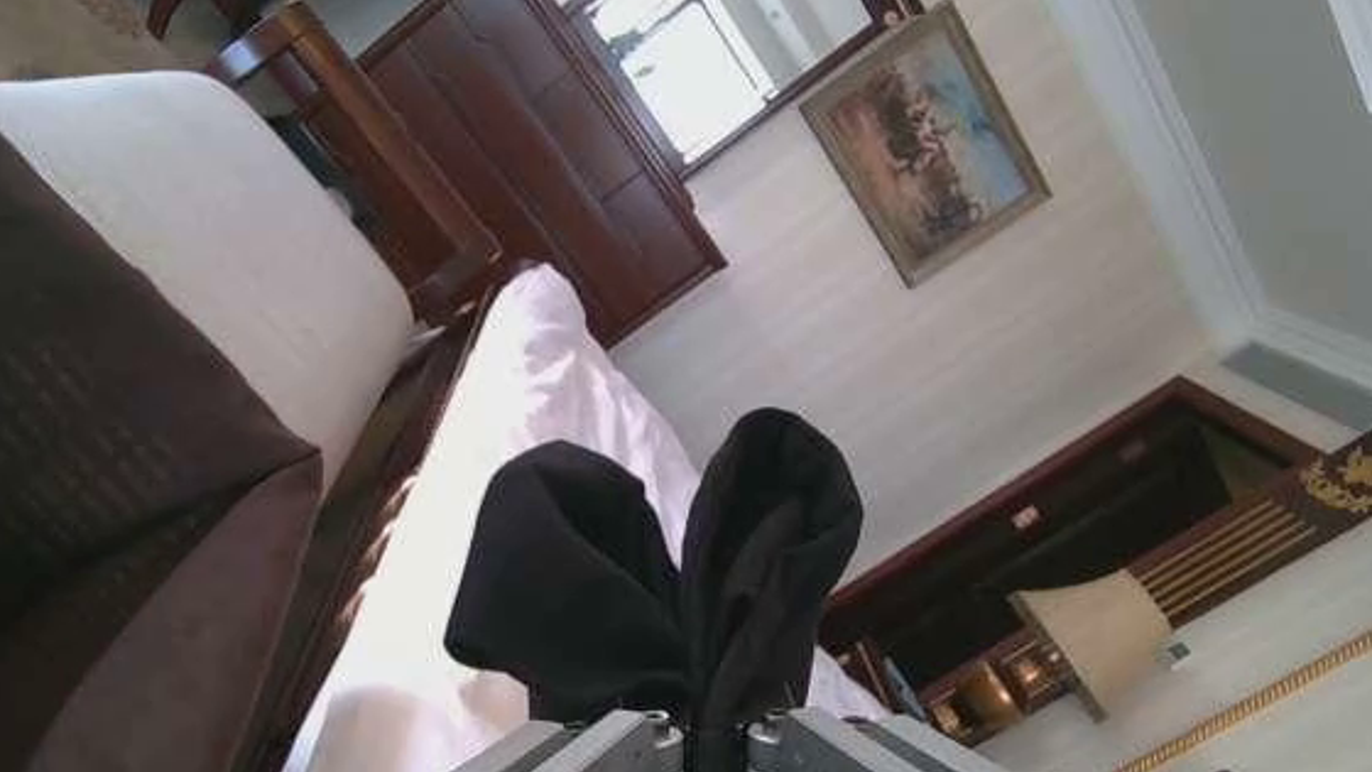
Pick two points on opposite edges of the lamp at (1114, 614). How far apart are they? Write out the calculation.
Actual span ~ 30.0 cm
Edges: (1062, 653), (1147, 591)
Span in the image = sqrt((1147 - 1062)**2 + (653 - 591)**2) = 105 px
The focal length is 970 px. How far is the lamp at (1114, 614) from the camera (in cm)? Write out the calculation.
Distance from the camera = focal length * actual span / span in the image = 970 * 30.0 / 105 = 277.1 cm
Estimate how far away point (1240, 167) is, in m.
3.272
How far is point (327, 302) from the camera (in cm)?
121.1
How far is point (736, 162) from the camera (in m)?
3.421
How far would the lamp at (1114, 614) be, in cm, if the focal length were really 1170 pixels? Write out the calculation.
Distance from the camera = focal length * actual span / span in the image = 1170 * 30.0 / 105 = 334.3 cm
